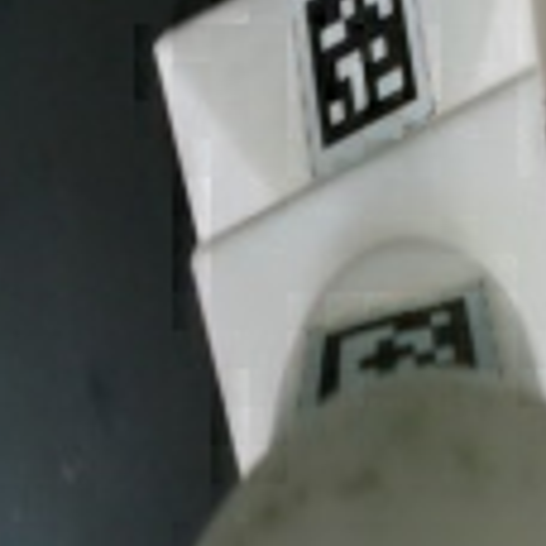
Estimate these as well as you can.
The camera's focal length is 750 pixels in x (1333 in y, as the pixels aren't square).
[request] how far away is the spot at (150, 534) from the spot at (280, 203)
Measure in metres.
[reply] Approximately 0.101 m.
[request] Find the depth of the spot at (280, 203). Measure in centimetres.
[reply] Approximately 11.7 cm.
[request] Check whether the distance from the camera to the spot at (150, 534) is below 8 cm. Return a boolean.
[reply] False
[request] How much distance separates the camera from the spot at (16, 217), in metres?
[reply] Approximately 0.190 m.
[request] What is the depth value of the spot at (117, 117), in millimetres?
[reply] Approximately 183 mm.
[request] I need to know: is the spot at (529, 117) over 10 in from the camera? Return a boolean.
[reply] False
